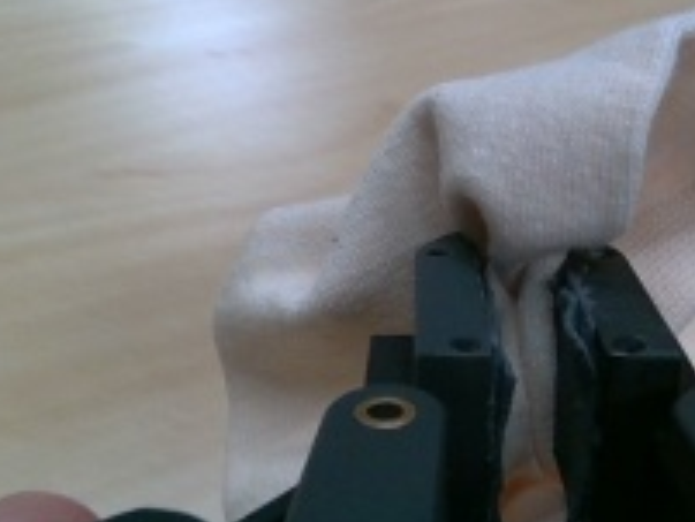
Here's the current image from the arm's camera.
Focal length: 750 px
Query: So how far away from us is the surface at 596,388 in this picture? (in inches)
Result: 3.1
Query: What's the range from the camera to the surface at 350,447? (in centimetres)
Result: 6.9
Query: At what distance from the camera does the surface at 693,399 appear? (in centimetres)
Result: 7.2
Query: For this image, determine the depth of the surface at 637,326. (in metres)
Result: 0.081
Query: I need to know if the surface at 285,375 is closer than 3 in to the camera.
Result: nope
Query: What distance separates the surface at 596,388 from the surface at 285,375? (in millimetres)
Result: 82
